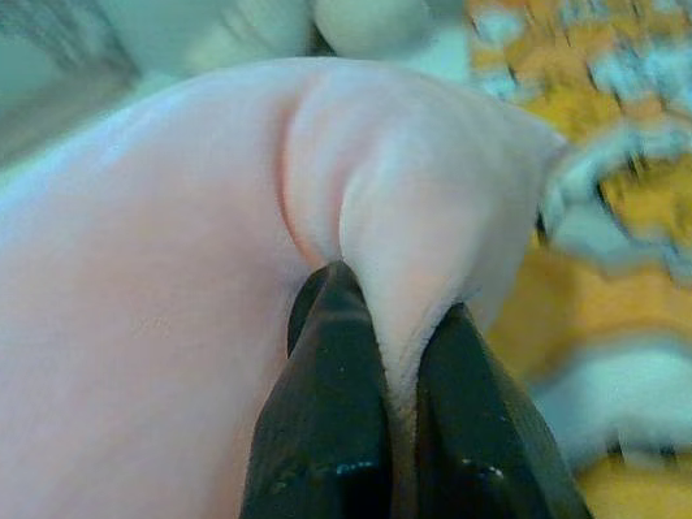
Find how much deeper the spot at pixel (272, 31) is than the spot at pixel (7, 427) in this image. about 82.6 cm
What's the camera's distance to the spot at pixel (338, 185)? about 9.8 cm
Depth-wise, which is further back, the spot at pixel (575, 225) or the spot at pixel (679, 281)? the spot at pixel (575, 225)
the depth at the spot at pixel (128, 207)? about 11.3 cm
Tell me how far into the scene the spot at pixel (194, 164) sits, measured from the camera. about 11.9 cm
